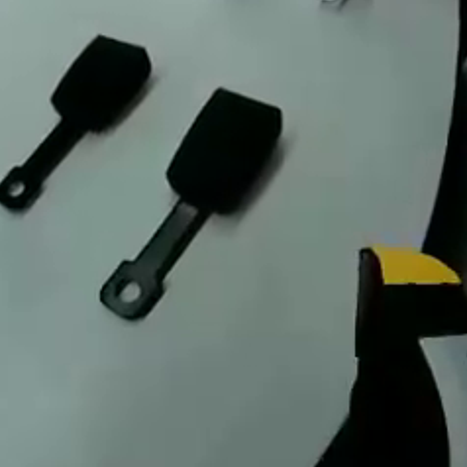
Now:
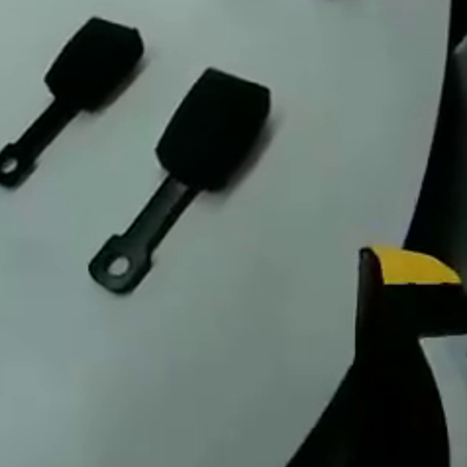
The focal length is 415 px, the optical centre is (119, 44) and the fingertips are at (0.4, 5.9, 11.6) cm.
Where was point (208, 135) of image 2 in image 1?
[219, 157]
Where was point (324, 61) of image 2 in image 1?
[334, 77]
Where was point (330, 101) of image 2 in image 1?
[341, 118]
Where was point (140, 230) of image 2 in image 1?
[151, 255]
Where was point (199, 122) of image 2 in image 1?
[209, 144]
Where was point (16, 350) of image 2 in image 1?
[26, 373]
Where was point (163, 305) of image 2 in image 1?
[174, 329]
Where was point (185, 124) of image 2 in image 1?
[195, 146]
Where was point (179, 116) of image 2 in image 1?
[189, 139]
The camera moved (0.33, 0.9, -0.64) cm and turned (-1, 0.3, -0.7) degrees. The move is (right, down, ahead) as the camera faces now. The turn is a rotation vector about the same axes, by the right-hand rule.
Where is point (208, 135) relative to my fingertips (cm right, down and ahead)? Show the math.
Same point in image 1: (219, 157)
Lens distortion: too large to triangulate
Depth ~ 23.9 cm
Right of the camera ~ 5.3 cm
Down from the camera ~ 5.4 cm
From the fingertips = (right, down, depth) - fingertips = (5.3, 5.4, 23.9) - (0.4, 5.9, 11.6) = (4.9, -0.5, 12.3) cm
If I closed now, would that point be between the fingertips? no
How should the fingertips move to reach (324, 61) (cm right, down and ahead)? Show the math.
Same point in image 1: (334, 77)
Lens distortion: too large to triangulate
Depth ~ 29.3 cm
Right of the camera ~ 15.9 cm
Down from the camera ~ 1.4 cm
From the fingertips = (right, down, depth) - fingertips = (15.9, 1.4, 29.3) - (0.4, 5.9, 11.6) = (15.5, -4.5, 17.7) cm
If I closed now, would that point be between the fingertips? no
